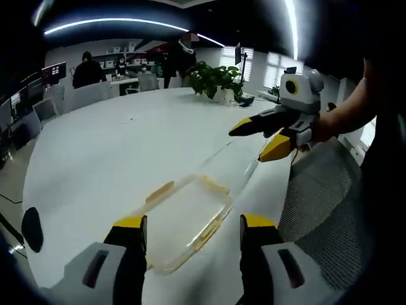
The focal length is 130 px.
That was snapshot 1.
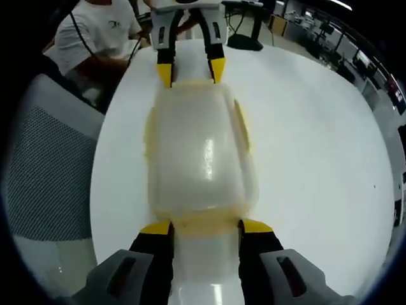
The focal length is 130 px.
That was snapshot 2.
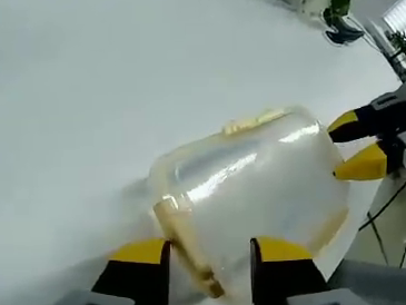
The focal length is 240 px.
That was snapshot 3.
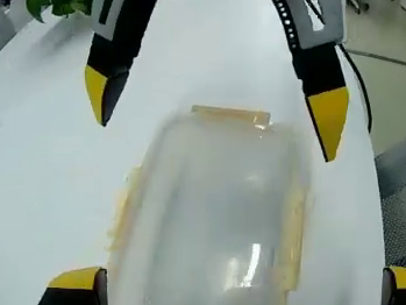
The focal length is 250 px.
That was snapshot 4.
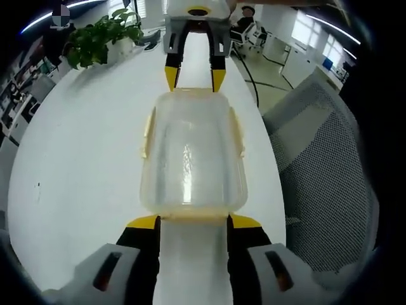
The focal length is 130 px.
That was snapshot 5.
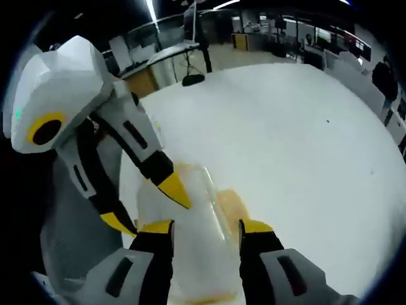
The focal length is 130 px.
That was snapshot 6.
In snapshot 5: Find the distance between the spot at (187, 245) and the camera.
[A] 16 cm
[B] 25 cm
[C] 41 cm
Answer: A
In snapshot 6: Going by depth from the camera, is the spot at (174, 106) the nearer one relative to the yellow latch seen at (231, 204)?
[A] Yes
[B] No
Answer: B
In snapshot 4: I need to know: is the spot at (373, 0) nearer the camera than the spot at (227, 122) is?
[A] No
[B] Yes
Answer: A
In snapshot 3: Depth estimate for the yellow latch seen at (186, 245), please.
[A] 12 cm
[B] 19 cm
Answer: A
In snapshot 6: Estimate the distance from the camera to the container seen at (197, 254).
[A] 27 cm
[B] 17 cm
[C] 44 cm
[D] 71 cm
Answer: B
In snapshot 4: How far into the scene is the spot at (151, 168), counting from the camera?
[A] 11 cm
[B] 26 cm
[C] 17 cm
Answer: B
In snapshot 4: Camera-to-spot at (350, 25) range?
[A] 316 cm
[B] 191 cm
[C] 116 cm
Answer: B
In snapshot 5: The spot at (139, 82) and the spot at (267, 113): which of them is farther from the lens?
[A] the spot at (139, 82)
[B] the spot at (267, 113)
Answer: A
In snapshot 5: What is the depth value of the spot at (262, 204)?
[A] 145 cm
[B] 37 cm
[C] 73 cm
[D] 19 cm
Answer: D
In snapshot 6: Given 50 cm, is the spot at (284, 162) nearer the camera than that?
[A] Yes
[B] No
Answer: A
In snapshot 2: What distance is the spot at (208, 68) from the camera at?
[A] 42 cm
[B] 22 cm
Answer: B
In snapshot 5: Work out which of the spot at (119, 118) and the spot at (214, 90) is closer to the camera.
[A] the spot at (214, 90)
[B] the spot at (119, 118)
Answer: A
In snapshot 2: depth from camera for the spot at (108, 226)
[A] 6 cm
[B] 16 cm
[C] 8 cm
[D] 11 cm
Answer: D
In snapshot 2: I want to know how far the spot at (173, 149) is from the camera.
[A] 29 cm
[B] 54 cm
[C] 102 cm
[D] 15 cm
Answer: D
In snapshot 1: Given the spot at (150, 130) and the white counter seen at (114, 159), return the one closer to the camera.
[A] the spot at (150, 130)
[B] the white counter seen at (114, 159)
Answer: B
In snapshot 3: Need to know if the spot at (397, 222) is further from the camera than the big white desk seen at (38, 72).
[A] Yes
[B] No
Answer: A
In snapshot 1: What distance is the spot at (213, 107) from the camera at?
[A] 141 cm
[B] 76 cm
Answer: B
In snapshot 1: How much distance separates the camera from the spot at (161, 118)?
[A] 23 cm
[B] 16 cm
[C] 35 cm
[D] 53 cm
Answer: D
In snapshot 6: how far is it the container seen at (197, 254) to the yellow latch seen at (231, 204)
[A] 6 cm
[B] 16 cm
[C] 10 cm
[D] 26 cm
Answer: C
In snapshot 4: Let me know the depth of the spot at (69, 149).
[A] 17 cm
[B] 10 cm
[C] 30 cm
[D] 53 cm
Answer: C
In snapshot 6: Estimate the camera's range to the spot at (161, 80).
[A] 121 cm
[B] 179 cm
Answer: B
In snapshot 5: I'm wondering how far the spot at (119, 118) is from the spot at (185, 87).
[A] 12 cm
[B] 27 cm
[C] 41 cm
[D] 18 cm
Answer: D
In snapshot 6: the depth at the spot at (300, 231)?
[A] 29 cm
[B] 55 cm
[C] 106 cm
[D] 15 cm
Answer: D
